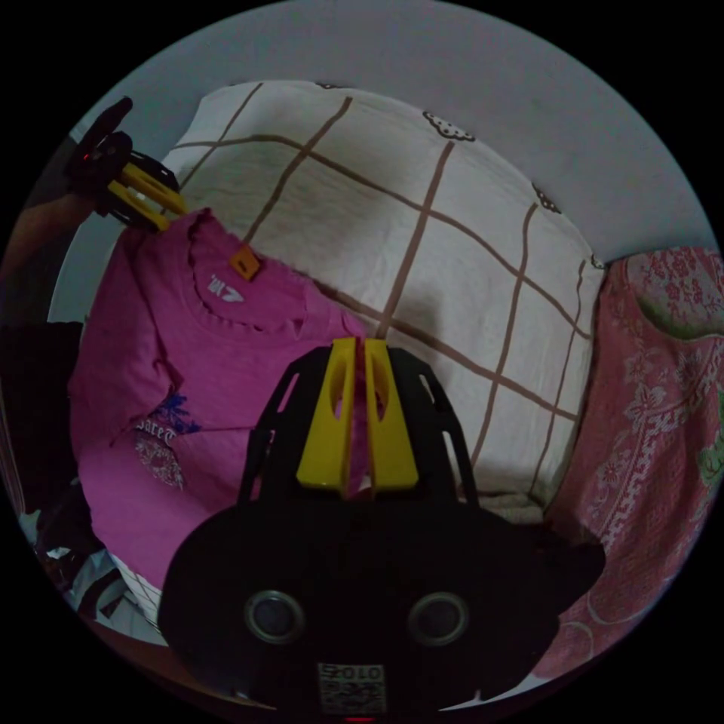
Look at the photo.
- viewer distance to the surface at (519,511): 0.275 metres
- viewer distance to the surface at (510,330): 0.342 metres
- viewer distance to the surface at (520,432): 0.362 metres
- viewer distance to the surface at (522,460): 0.368 metres
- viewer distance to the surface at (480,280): 0.322 metres
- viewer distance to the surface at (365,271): 0.286 metres
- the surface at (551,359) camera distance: 0.363 metres
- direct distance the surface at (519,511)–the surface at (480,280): 0.430 metres
